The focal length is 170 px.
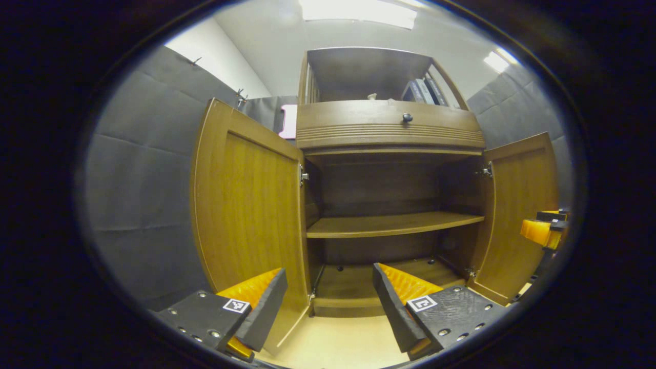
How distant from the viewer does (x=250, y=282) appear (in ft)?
0.323

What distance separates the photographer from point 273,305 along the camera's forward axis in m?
0.088

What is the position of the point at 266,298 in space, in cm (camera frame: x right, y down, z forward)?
(-4.2, 8.7, 8.3)

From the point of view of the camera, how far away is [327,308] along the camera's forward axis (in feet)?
1.180

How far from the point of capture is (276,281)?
108 mm

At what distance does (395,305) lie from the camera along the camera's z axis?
0.069 m

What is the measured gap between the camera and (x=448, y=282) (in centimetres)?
36.4

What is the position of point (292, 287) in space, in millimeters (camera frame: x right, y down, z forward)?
(-78, 253, 297)

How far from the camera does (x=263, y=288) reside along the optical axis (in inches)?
3.75

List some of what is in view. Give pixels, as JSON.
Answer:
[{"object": "dark knob", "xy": [407, 118]}]

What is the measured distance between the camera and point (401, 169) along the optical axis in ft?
2.125
